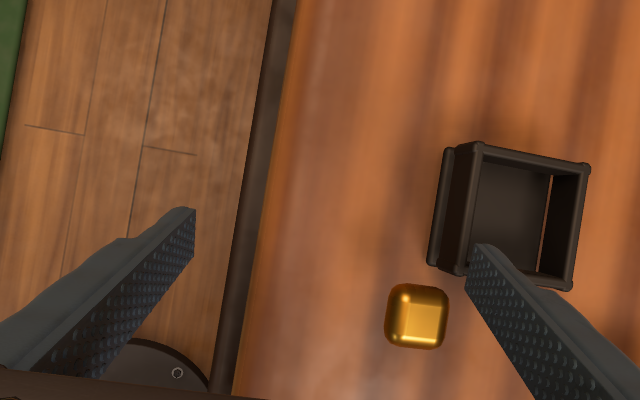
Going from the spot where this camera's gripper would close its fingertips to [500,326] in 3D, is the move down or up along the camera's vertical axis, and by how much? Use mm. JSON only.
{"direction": "down", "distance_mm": 25}

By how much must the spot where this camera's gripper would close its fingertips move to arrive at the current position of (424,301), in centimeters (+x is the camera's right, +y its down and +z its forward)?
(4.2, 2.3, -0.6)

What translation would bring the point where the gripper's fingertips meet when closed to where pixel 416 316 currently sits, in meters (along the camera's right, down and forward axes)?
(0.038, 0.030, -0.007)

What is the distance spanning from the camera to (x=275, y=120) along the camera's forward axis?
0.302 m

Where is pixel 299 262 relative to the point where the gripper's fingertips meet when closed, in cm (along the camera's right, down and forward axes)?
(-1.7, 1.2, 3.9)

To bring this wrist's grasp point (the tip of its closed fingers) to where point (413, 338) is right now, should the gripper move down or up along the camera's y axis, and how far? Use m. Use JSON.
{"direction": "down", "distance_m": 0.040}

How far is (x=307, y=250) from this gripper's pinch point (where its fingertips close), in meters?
0.042

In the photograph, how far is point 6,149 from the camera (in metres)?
1.009

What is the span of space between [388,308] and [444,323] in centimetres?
2.7

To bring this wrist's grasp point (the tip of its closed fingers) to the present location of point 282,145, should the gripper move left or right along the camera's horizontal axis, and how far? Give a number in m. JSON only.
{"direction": "left", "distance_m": 0.027}

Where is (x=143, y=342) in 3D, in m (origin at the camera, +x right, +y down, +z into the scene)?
(-0.419, 0.339, 1.047)

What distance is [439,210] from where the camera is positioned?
25.1 centimetres

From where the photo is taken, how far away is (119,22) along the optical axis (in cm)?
104.7

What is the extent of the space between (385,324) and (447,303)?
1.19 inches

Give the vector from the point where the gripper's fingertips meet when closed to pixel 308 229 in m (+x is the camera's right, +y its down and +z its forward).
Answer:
(-0.012, -0.007, 0.040)

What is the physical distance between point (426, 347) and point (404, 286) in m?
0.030

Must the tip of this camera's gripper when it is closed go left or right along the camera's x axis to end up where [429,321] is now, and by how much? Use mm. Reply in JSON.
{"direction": "right", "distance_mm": 44}

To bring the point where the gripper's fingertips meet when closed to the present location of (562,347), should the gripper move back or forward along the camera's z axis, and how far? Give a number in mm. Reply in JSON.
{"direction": "back", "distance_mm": 80}

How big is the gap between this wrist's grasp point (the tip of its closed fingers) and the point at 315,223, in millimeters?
43

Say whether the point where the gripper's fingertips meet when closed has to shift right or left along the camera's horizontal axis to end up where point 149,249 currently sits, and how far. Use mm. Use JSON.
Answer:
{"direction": "left", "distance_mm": 65}
